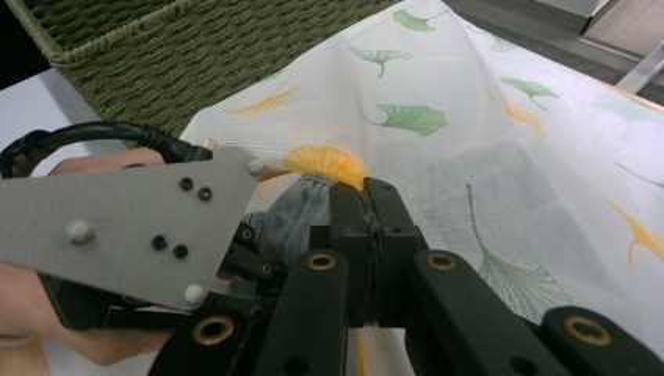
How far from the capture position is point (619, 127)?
298mm

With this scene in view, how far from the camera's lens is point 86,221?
9.4 cm

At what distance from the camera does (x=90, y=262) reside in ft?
0.31

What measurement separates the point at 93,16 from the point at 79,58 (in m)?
0.26

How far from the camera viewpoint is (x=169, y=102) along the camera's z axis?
298 millimetres

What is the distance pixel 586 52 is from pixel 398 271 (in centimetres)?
163.1

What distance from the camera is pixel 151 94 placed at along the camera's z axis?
283mm

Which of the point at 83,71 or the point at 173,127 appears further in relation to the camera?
the point at 173,127

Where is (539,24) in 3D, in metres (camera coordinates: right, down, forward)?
(0.859, -0.674, 1.394)

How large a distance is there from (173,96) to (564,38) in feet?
5.16

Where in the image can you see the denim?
(301,212)

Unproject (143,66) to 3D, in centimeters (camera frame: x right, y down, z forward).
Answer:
(-14.8, -9.5, 26.7)

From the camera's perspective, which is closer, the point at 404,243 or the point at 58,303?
the point at 404,243

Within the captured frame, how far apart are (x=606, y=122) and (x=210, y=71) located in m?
0.36

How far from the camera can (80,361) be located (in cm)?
22.7

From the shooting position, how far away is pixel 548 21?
1.40 metres

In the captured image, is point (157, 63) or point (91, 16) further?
point (91, 16)

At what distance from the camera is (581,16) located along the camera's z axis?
4.611ft
